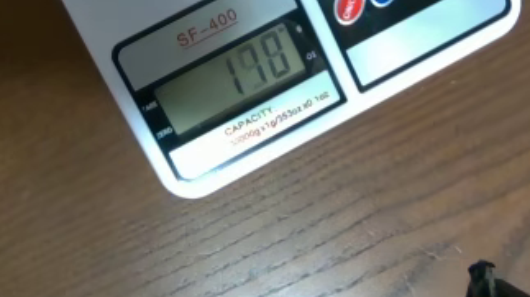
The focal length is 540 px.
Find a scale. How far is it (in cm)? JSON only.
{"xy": [273, 2], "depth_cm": 18.6}
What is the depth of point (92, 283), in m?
0.202
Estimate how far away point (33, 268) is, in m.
0.199
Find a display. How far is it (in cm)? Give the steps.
Pixel: (258, 66)
Opposite edges: (164, 112), (296, 46)
Apparent span = sqrt((296 - 164)**2 + (112 - 46)**2) = 148 px
True span ~ 5.2 cm
Distance = focal length * true span / apparent span = 540 * 5.2 / 148 = 19.0 cm
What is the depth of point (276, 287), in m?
0.210
